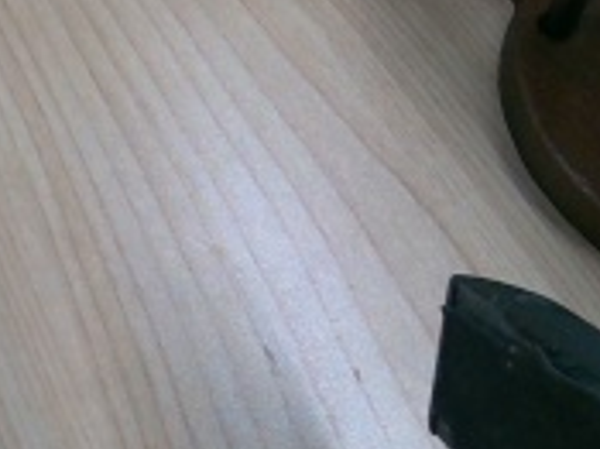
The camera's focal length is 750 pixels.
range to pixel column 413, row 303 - 0.16 metres
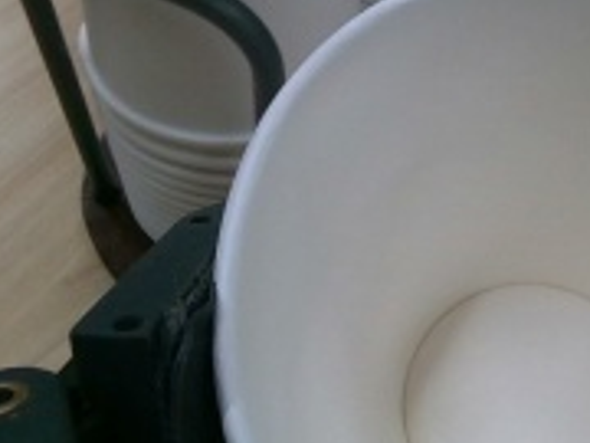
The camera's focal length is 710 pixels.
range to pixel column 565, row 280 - 0.12 metres
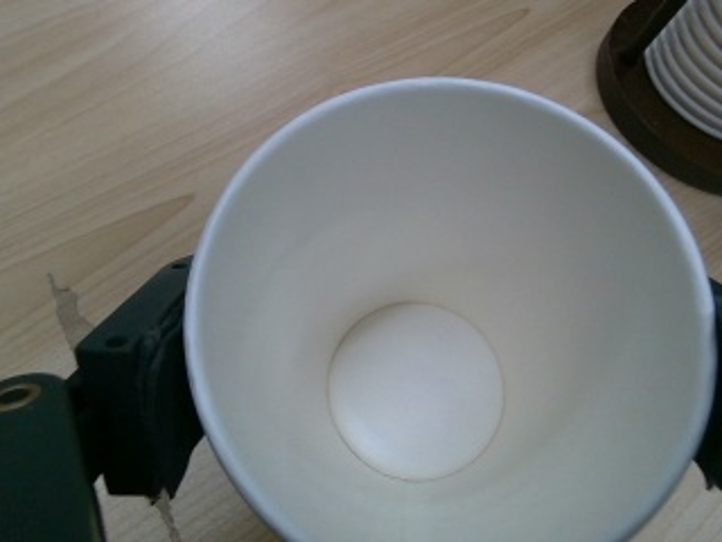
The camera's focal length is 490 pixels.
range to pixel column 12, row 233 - 0.17 metres
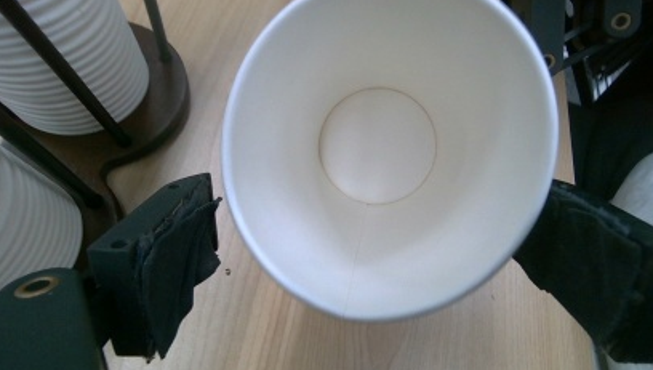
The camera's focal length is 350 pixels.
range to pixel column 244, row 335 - 0.18 metres
